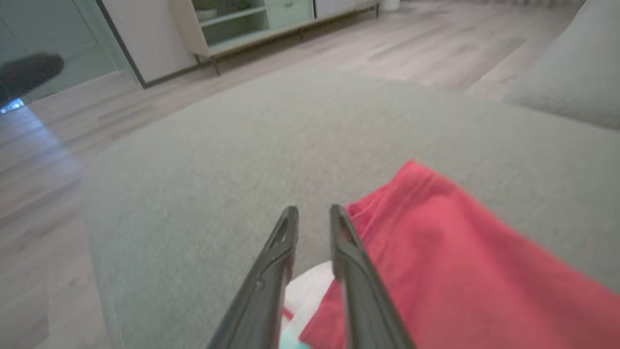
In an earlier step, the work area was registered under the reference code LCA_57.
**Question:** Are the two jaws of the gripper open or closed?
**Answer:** Open

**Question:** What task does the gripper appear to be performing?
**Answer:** Handling or picking up fabric

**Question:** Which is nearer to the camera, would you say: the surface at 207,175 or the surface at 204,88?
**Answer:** surface at 207,175

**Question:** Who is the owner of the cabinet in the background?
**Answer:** Cannot be determined from the photo

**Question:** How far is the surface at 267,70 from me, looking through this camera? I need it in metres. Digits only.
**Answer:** 1.696

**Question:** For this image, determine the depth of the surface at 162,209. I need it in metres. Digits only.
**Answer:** 0.238

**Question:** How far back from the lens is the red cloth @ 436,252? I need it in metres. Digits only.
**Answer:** 0.113

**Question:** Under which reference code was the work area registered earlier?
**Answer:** LCA_57

